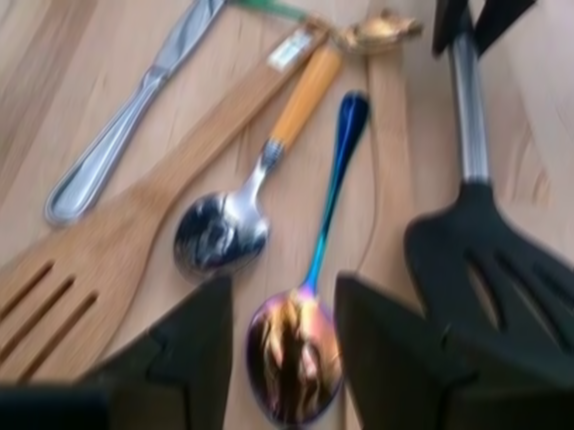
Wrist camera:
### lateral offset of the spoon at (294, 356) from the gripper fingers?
Right 0.9 cm

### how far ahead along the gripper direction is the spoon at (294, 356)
~5.4 cm

